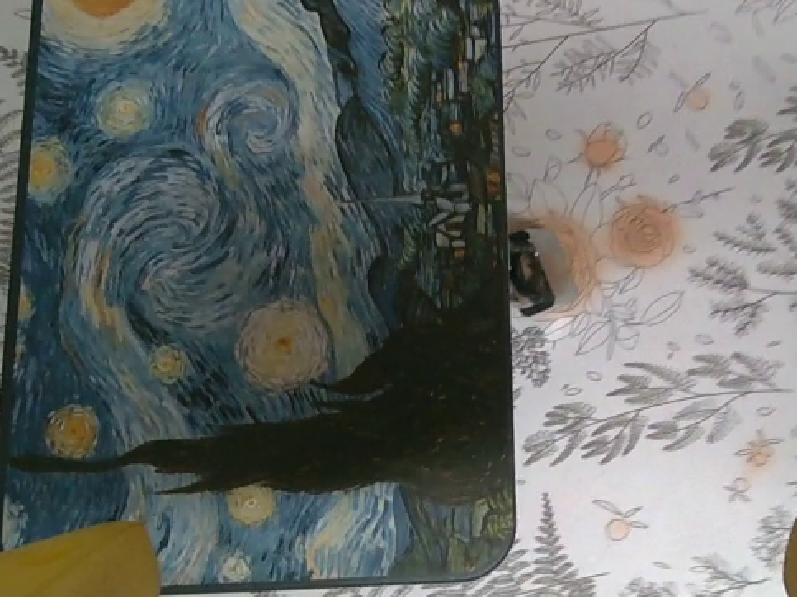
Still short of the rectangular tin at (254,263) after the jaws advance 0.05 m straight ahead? Yes.
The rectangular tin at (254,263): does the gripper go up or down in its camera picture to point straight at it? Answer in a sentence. Shift up.
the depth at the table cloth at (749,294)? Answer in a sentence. The table cloth at (749,294) sits about 0.259 m away.
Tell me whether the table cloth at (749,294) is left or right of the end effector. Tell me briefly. Hmm, right.
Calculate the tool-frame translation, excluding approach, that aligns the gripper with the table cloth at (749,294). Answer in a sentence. Aligning the claw with the table cloth at (749,294) in gripper coordinates takes 0.116 m to the right and 0.035 m down.
